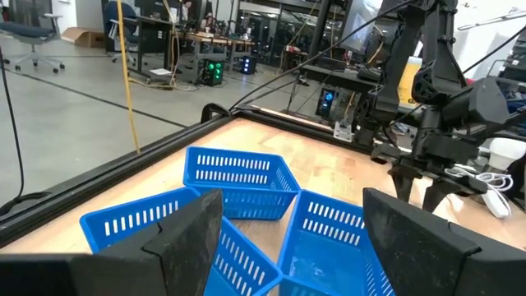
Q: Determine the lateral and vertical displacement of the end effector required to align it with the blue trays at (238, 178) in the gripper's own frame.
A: The gripper should go 2.2 in left and 5.4 in down.
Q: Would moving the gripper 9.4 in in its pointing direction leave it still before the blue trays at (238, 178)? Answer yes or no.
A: Yes
